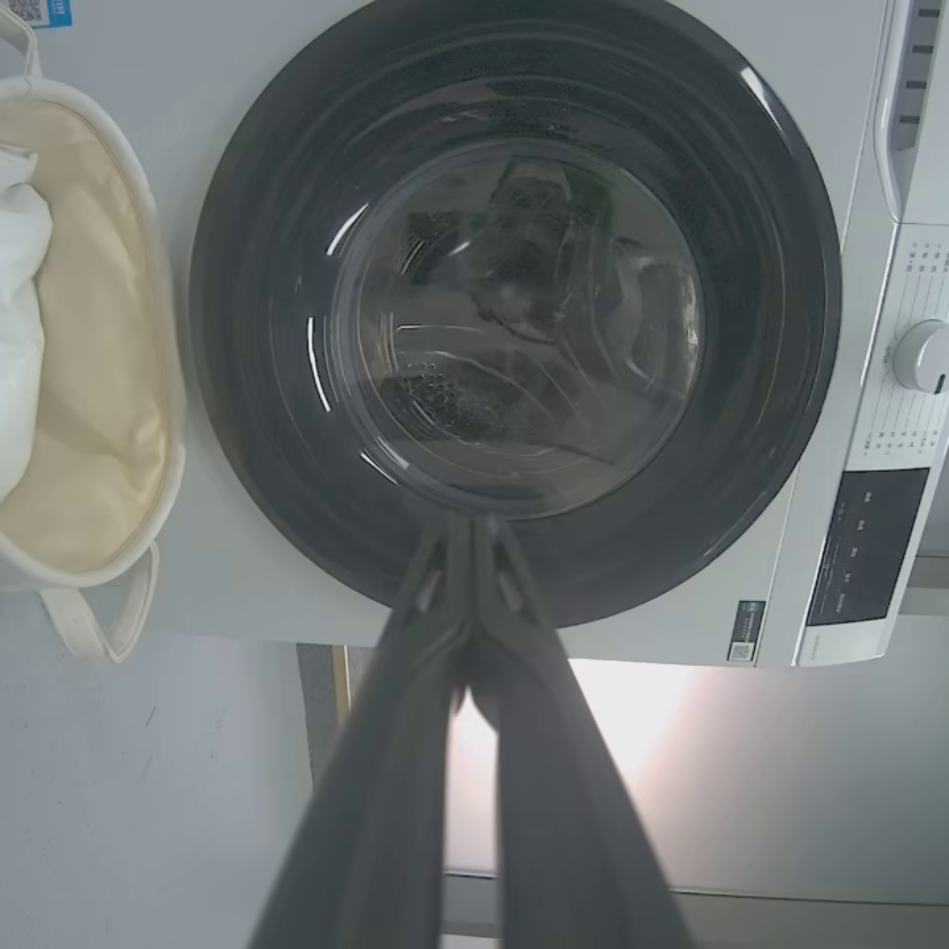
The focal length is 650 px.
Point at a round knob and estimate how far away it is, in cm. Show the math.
Location: (936, 347)
Opposite edges: (924, 390), (939, 321)
Apparent size = sqrt((939 - 924)^2 + (390 - 321)^2) = 71 px
True size: about 5.0 cm
Depth = focal length * true size / apparent size = 650 * 5.0 / 71 = 45.8 cm
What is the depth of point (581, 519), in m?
0.536
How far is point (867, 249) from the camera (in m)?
0.446
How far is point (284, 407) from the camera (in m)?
0.506
